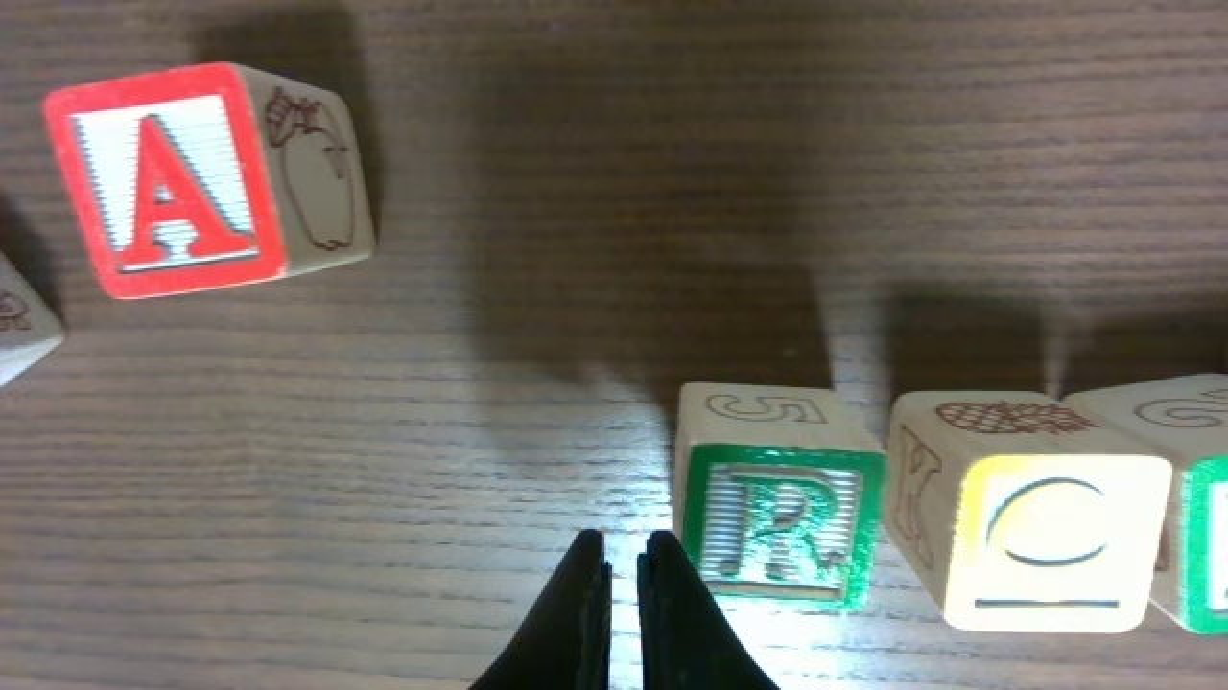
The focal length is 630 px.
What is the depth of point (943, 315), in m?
0.116
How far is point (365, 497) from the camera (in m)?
0.132
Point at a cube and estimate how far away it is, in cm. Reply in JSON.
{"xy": [778, 457], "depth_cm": 9.4}
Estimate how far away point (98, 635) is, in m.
0.145
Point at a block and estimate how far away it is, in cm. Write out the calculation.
Position in the image: (206, 150)
Edges: (190, 67), (229, 286)
Apparent size = √((229 − 190)² + (286 − 67)²) = 222 px
True size ≈ 3.0 cm
Distance = focal length × true size / apparent size = 630 × 3.0 / 222 = 8.5 cm
